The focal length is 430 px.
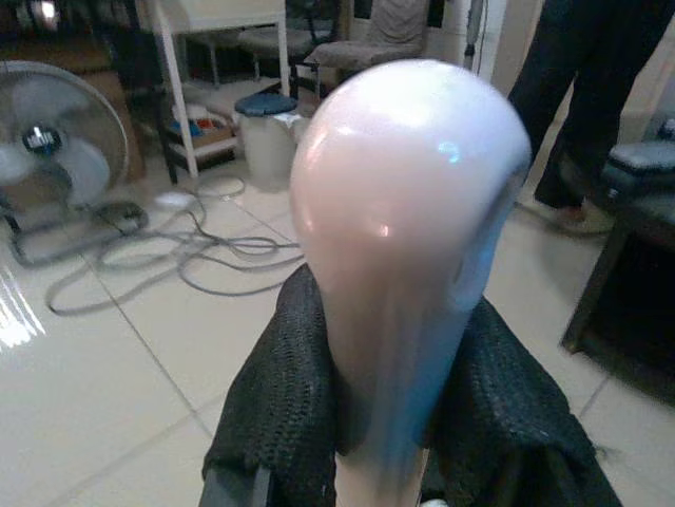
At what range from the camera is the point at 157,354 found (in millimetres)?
945

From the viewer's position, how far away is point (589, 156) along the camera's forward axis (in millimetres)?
921

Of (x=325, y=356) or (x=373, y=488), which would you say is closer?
(x=325, y=356)

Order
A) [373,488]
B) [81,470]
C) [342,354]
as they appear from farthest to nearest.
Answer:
1. [81,470]
2. [373,488]
3. [342,354]

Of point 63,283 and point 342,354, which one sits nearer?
point 342,354

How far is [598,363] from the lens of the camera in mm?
948

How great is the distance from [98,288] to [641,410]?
1290mm

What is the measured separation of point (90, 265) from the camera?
119.1cm

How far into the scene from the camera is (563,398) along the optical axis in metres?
0.063

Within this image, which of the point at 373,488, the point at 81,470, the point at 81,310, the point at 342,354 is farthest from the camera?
the point at 81,310

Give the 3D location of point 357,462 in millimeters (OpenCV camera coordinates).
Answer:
(3, 38, 78)

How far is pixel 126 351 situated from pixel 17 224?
2.378 feet

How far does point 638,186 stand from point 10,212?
66.36 inches

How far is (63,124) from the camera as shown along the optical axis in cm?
121.1

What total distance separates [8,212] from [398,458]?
64.13 inches

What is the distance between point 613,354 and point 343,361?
1.016 m

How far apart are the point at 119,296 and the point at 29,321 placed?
0.662 ft

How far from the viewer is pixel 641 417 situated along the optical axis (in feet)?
2.760

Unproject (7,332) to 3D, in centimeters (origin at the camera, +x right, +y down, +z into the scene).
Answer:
(-78.1, 17.8, 98.4)

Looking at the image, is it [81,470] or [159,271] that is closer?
[81,470]

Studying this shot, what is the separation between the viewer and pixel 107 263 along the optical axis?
1.201m

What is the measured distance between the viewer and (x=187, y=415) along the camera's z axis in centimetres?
83.5

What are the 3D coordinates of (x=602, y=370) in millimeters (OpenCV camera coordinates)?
(571, 252, 934)
